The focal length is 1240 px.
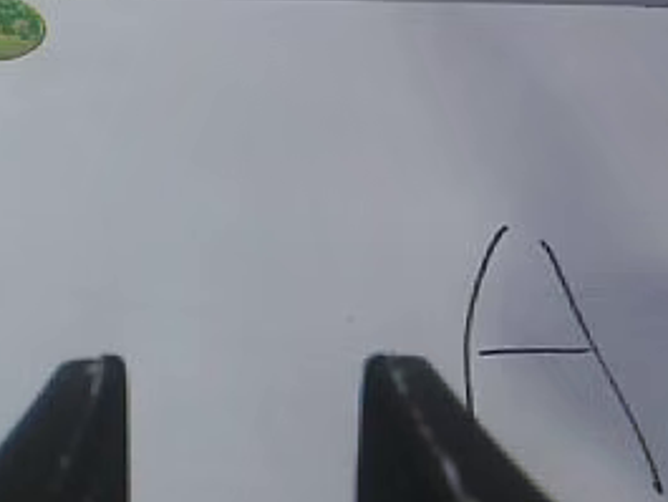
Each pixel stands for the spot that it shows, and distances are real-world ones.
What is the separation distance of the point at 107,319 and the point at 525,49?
297 mm

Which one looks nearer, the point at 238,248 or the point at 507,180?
the point at 238,248

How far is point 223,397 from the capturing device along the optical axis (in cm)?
44.1

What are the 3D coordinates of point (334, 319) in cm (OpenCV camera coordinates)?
(0.0, 2.6, 47.9)

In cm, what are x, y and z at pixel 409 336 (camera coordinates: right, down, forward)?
(2.8, 3.2, 48.3)

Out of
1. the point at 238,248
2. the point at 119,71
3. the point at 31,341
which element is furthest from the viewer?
the point at 119,71

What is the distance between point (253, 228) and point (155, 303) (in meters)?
0.061

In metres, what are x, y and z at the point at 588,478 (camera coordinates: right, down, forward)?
(0.088, 0.078, 0.456)

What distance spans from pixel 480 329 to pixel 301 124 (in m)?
0.129

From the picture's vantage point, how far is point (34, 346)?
1.429 feet

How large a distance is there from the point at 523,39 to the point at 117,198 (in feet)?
0.849

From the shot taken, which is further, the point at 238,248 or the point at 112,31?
the point at 112,31

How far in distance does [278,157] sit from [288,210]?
0.110 ft

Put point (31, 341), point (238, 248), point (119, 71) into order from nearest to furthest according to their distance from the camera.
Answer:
point (31, 341) < point (238, 248) < point (119, 71)

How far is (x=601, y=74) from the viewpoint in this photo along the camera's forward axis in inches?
25.42

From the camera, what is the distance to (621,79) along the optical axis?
2.120 ft

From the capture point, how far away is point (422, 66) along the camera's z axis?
0.615 m

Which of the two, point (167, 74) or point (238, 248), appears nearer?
point (238, 248)

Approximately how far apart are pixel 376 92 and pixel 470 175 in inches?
2.54

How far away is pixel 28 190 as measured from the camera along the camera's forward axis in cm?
48.8

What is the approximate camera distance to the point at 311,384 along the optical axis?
0.454 meters

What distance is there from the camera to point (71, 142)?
0.515 meters

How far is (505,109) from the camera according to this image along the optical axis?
605mm
